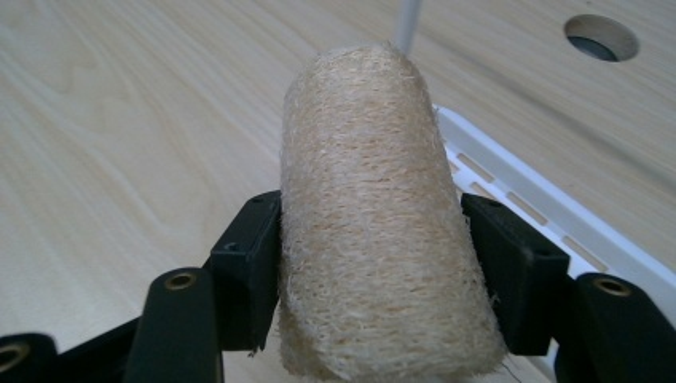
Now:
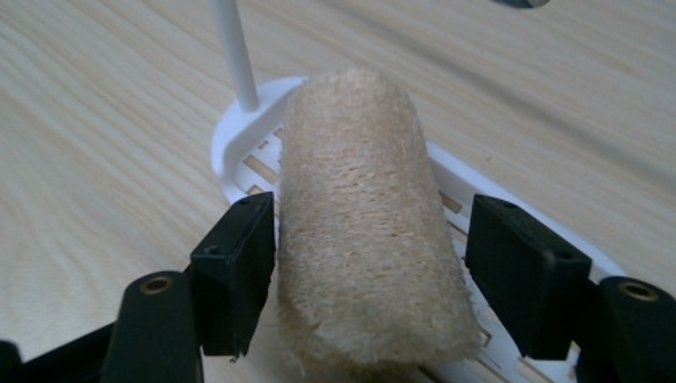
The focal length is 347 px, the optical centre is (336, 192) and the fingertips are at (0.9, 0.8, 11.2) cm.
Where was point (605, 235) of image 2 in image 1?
[670, 260]
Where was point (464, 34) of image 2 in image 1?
[555, 78]
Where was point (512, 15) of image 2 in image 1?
[599, 65]
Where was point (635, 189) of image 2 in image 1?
out of view
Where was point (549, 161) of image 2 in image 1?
[625, 194]
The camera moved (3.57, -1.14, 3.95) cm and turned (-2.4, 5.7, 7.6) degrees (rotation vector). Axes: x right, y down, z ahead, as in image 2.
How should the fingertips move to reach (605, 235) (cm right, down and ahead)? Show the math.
Match in image 1: (670, 260)
Lens distortion: small
Without the rotation = (670, 260) rotated by (2.4, -5.7, -7.6) degrees = (612, 201)
Shift in y = 201 − 235 = -34 px
Pixels from centre = 201 − 192 = 9 px
Depth = (focal length × move down − pixels from centre × move ahead) ÷ shift = (347 × (-1.14) − 9 × 3.95) ÷ (-34) = (-395.58 − 35.55) ÷ (-34) = -431.13 ÷ (-34) = 12.7 cm
Right of the camera = (x − centre x) × depth ÷ focal length = (605 − 336) × 12.7 ÷ 347 = 9.8 cm
Down from the camera = (y − centre y) × depth ÷ focal length = (235 − 192) × 12.7 ÷ 347 = 1.6 cm
Offset = (right, down, depth) − fingertips = (9.8, 1.6, 12.7) − (0.9, 0.8, 11.2) = (8.9, 0.8, 1.5) cm
Between the fingers? no
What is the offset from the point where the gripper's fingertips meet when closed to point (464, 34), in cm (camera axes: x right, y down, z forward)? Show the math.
Match in image 1: (555, 78)
Lens distortion: small
Without the rotation = (555, 78) rotated by (2.4, -5.7, -7.6) degrees = (496, 43)
Shift in x = 496 − 464 = 32 px
Pixels from centre = 496 − 336 = 160 px
Depth = (focal length × move right − pixels from centre × move ahead) ÷ shift = (347 × 3.57 − 160 × 3.95) ÷ 32 = (1238.79 − 632) ÷ 32 = 606.79 ÷ 32 = 19.0 cm
Right of the camera = (x − centre x) × depth ÷ focal length = (464 − 336) × 19.0 ÷ 347 = 7.0 cm
Down from the camera = (y − centre y) × depth ÷ focal length = (34 − 192) × 19.0 ÷ 347 = -8.7 cm
Offset = (right, down, depth) − fingertips = (7.0, -8.7, 19.0) − (0.9, 0.8, 11.2) = (6.1, -9.5, 7.8) cm
Between the fingers? no
